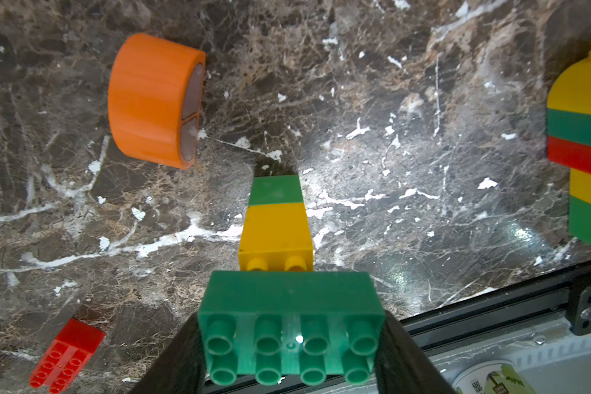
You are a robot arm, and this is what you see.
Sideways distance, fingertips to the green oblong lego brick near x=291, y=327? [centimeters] 0.1 centimetres to the right
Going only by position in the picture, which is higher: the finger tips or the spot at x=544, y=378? The finger tips
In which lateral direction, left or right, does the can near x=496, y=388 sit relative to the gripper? Right
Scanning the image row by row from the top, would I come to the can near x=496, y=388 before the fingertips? No
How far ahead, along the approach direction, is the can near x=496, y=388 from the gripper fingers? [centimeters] 7.2 centimetres
